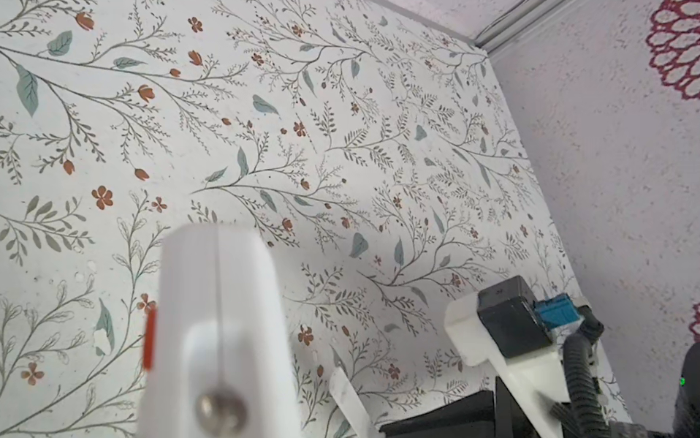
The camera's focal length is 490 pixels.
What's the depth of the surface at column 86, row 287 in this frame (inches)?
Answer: Depth: 11.5 inches.
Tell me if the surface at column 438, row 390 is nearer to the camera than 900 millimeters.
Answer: yes
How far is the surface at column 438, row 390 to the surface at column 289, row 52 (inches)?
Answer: I'd say 14.2 inches.
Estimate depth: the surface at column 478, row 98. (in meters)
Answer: 0.846 meters from the camera.
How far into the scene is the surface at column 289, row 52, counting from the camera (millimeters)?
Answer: Around 546 millimeters.
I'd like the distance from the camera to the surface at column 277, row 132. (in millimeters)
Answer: Looks like 483 millimeters.
